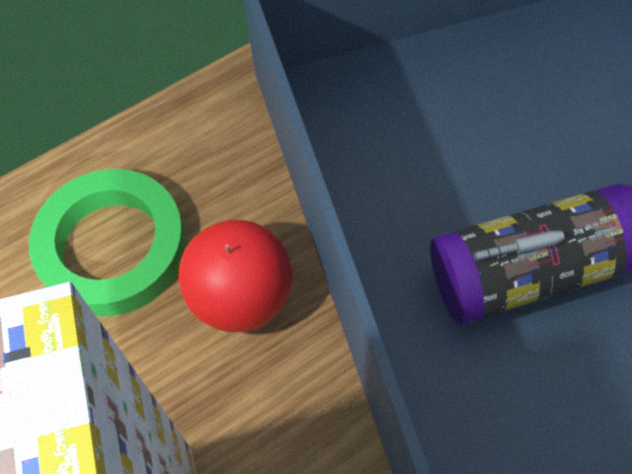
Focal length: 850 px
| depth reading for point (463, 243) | 579 mm. |
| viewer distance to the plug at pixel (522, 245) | 563 mm. |
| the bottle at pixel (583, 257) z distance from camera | 577 mm. |
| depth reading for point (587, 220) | 581 mm. |
